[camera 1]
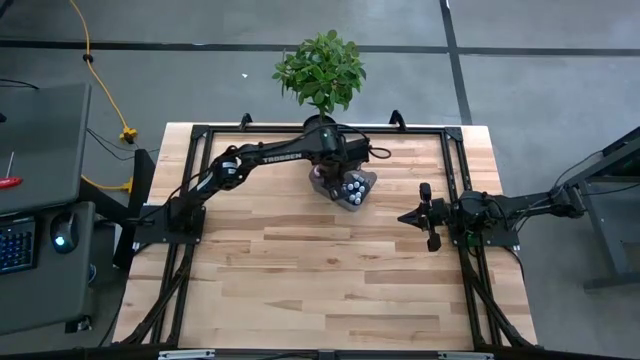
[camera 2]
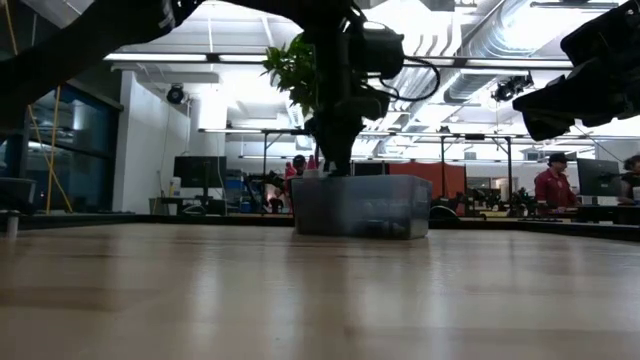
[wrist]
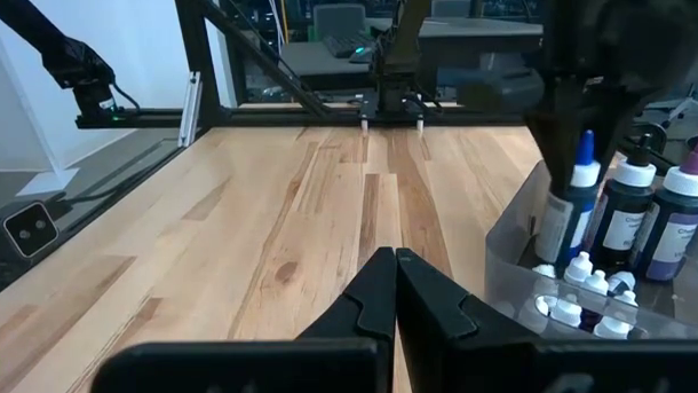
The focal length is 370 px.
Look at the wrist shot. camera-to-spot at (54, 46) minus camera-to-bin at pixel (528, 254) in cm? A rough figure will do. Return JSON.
{"estimate_cm": 31}
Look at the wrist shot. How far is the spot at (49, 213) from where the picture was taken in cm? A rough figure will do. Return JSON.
{"estimate_cm": 39}
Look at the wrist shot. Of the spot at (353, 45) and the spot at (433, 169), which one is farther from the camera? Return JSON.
{"estimate": "spot at (353, 45)"}
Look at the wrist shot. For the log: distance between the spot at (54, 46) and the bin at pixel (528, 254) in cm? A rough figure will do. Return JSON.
{"estimate_cm": 82}
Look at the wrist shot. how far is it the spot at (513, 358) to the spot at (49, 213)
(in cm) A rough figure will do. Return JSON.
{"estimate_cm": 49}
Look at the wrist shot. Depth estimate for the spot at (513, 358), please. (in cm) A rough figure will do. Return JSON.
{"estimate_cm": 4}
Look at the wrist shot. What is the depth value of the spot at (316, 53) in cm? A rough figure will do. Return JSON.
{"estimate_cm": 125}
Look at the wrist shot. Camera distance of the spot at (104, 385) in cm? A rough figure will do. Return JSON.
{"estimate_cm": 4}
